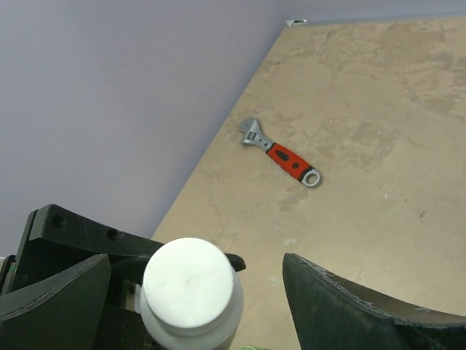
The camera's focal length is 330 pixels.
i need the depth for the white bottle -> Roughly 5.3 inches.
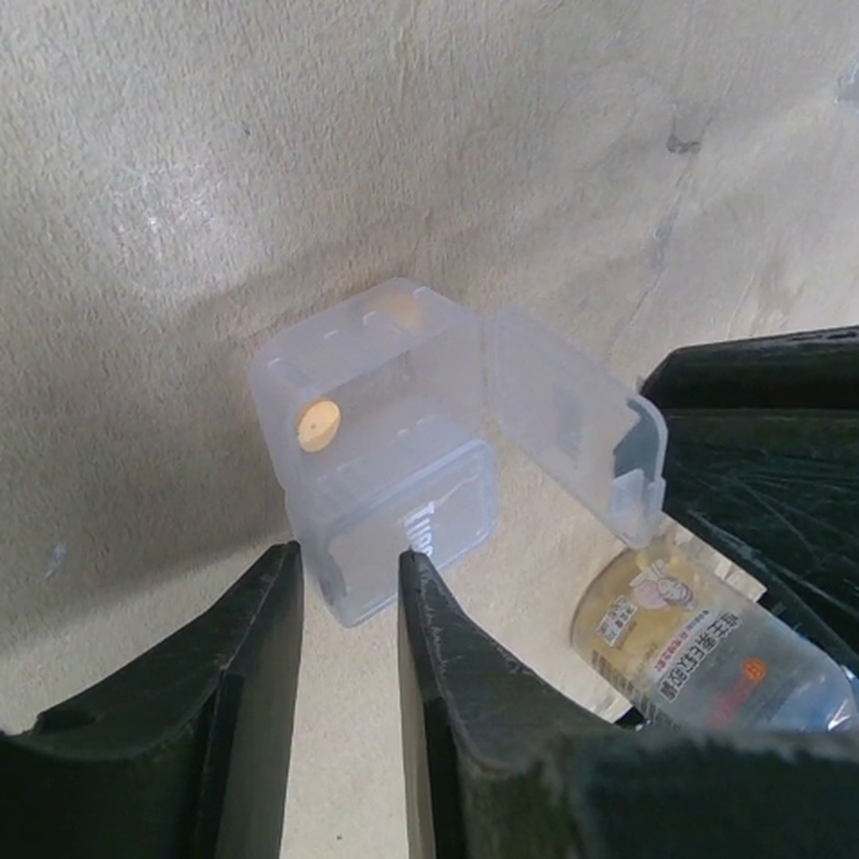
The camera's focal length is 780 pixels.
i need the depth for the bottle -> Roughly 9.1 inches.
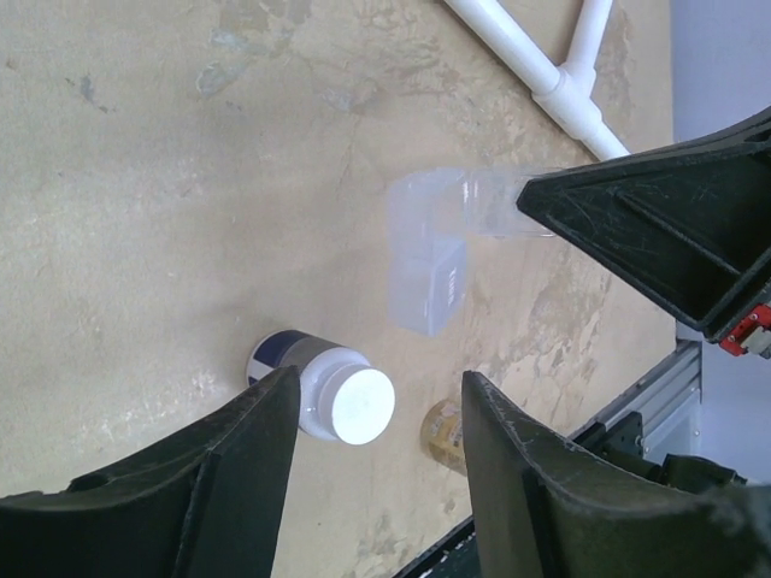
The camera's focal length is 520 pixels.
i need the depth for the bottle near (347,391) -> Roughly 9.9 inches.
